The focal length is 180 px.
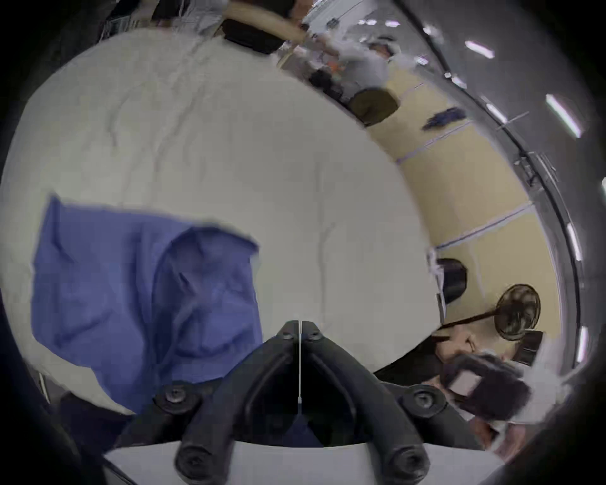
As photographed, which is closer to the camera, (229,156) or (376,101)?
(229,156)

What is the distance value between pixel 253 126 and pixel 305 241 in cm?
25.9

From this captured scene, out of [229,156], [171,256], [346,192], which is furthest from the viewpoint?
[346,192]

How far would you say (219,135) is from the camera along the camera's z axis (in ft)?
0.815

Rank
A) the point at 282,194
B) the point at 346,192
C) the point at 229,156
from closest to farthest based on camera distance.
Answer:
the point at 229,156 < the point at 282,194 < the point at 346,192

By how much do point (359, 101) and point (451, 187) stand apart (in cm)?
104.8

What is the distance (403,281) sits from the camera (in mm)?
530

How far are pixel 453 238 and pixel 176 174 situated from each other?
1.628 m

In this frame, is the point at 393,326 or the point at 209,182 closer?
the point at 209,182

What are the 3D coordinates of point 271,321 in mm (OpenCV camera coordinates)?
(-41, 101, 215)

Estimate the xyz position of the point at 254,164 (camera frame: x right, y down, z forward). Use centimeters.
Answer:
(-8.2, -13.6, 28.1)

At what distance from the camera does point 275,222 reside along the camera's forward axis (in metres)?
0.273

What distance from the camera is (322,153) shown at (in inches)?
17.76

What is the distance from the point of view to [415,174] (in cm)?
141.8

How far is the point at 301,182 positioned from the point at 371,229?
0.258 metres

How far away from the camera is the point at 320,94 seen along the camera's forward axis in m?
0.756

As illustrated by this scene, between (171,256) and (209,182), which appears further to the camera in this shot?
(209,182)

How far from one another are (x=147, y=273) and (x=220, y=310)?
3.60 inches

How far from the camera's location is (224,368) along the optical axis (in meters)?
0.155

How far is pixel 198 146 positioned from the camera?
218 mm

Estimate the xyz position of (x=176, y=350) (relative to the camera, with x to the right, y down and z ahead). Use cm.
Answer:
(-12.9, 10.9, 13.2)

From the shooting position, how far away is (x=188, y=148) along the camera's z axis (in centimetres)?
20.5

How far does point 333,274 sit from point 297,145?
30.4cm
